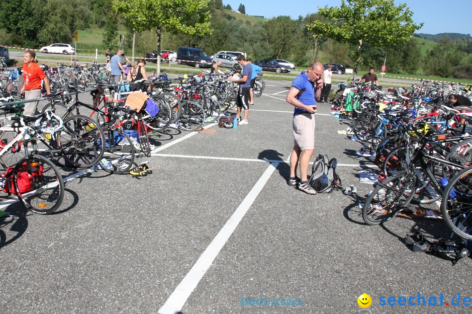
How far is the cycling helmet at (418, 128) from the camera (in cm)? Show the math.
Edges: (408, 129), (429, 129)
Actual size: about 35.5 cm
Size in the image = 429 - 408 = 21 px
Focal length: about 360 px
Depth = focal length * actual size / size in the image = 360 * 35.5 / 21 = 608.6 cm
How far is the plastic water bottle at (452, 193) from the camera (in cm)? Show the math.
Edges: (441, 178), (453, 198)
Actual size: about 30.3 cm
Size in the image = sqrt((453 - 441)^2 + (198 - 178)^2) = 23 px
Depth = focal length * actual size / size in the image = 360 * 30.3 / 23 = 474.3 cm
